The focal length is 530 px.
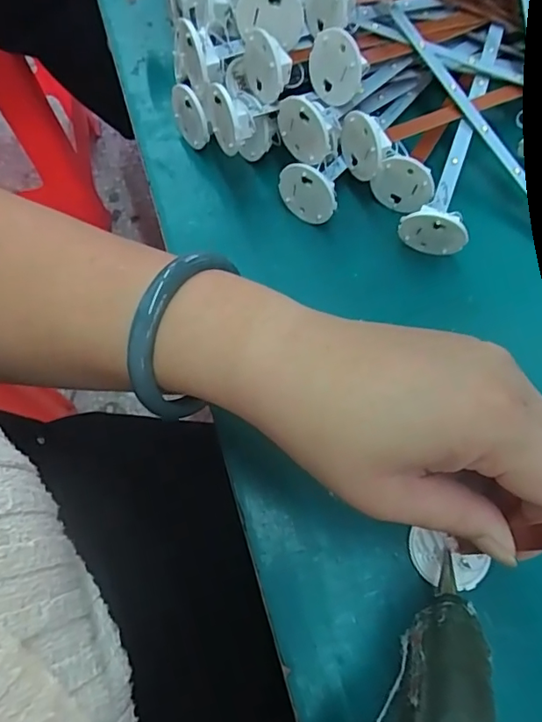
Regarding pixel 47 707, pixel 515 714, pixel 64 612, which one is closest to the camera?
pixel 47 707

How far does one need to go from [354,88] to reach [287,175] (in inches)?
2.43

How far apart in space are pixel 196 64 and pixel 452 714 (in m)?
0.336

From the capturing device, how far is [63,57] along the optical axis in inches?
34.15

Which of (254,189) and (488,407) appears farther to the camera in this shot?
(254,189)

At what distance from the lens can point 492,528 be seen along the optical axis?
0.649 ft

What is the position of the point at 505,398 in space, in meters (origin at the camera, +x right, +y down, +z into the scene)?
(0.073, 0.012, 0.166)

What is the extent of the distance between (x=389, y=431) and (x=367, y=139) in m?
0.206

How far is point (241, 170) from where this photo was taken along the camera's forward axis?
353mm

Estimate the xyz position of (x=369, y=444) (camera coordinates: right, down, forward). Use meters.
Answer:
(0.032, 0.027, 0.173)

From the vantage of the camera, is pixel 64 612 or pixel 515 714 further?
pixel 515 714

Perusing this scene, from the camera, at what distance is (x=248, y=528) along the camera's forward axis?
10.60 inches

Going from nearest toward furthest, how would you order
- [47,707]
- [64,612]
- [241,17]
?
[47,707]
[64,612]
[241,17]

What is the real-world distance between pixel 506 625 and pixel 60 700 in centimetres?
20.0

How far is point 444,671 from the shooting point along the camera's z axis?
18.4 centimetres

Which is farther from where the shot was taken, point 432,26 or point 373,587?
point 432,26

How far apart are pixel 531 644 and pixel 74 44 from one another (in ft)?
3.225

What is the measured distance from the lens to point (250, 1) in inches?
11.82

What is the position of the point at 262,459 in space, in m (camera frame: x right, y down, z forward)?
(-0.004, 0.051, 0.273)

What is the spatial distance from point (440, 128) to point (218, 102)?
0.455ft

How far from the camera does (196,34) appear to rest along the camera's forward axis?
11.84 inches

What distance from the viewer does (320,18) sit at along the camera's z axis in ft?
1.031

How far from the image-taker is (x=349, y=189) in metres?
0.342
